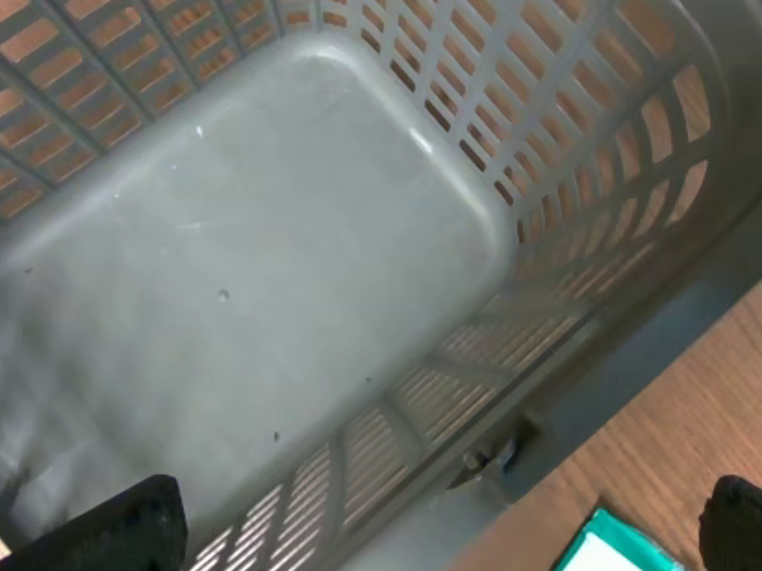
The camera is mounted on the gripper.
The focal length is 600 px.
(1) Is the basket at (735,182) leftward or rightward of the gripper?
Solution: Right
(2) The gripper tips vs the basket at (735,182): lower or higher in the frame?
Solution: Lower
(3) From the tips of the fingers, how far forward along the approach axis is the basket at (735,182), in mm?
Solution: 128 mm
